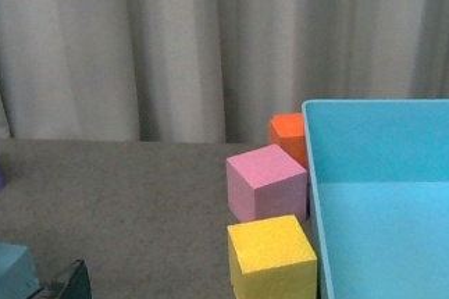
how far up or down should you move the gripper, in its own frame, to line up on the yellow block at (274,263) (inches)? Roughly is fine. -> down: 8in
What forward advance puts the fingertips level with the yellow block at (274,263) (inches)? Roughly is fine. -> 10in
